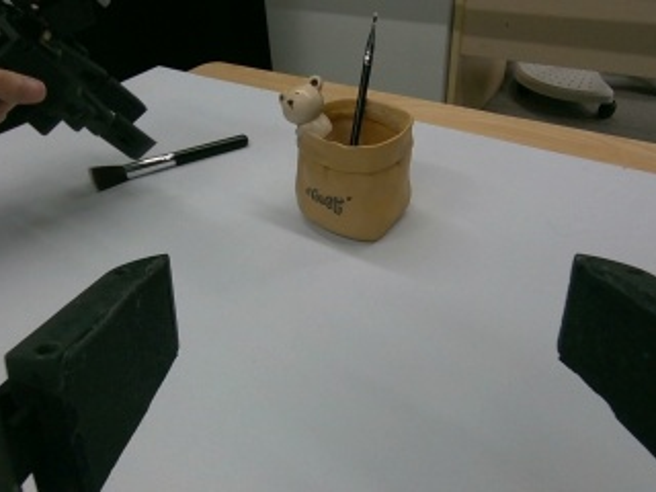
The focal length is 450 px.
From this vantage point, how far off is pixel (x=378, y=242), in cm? 31.7 cm
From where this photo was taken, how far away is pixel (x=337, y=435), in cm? 21.3 cm
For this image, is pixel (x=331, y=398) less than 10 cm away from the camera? no
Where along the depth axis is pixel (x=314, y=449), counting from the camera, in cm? 20.9 cm
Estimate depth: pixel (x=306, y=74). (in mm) 1736 mm
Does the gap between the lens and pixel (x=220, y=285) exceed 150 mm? yes
